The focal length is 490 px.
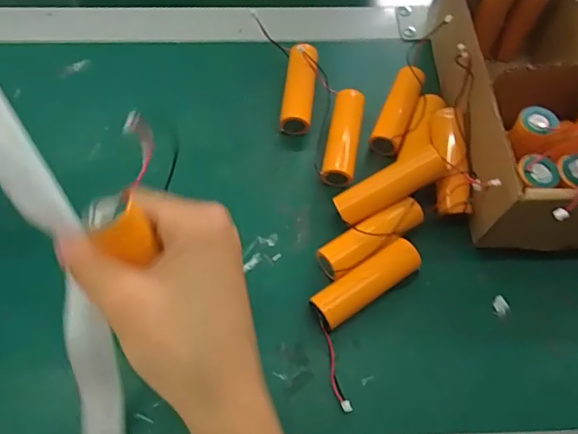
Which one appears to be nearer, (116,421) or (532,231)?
(116,421)

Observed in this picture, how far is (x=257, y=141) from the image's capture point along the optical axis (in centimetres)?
36.1

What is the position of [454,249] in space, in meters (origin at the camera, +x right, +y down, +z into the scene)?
(0.108, 0.021, 0.320)

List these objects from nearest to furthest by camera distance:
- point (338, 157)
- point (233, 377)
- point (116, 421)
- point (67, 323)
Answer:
point (233, 377)
point (67, 323)
point (116, 421)
point (338, 157)

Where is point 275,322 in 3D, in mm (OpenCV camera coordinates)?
(-8, 64, 300)

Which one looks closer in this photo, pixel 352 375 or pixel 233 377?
pixel 233 377

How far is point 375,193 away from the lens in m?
0.31

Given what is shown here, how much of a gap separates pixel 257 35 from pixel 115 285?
279mm

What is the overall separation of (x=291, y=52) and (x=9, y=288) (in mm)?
254

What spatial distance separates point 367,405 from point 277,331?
66mm

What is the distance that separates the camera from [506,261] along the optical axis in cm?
32.0

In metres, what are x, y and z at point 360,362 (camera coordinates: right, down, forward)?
(0.042, 0.085, 0.290)

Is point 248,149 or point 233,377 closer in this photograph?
point 233,377

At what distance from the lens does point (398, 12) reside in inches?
16.54

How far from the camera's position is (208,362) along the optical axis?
191 mm

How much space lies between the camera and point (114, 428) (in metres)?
0.27

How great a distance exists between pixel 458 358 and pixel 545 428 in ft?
0.18

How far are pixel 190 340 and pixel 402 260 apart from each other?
15.7 centimetres

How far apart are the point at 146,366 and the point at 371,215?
17.6 cm

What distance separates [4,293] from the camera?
0.31 m

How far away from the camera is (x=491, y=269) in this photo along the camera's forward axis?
1.042ft

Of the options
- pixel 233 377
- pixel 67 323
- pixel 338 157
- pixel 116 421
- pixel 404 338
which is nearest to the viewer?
pixel 233 377

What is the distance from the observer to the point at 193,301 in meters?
0.19
